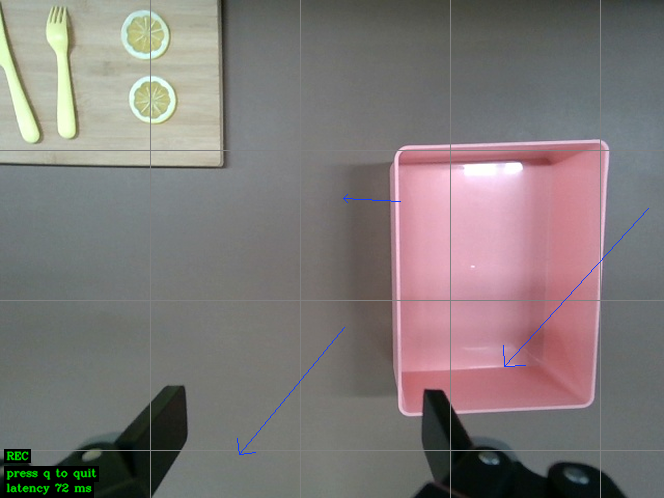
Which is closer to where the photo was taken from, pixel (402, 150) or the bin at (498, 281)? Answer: Looks like pixel (402, 150).
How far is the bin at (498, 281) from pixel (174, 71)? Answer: That's roughly 0.518 metres.
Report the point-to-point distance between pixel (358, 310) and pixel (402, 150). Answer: My estimate is 0.237 metres.
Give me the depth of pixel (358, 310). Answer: I'd say 0.570 metres.
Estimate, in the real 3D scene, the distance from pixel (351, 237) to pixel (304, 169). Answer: approx 0.111 metres
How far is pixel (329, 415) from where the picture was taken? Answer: That's 0.591 metres.
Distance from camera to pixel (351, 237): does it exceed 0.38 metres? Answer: Yes.
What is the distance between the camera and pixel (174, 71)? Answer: Roughly 0.513 metres.
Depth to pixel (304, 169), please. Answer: Its depth is about 0.543 metres.
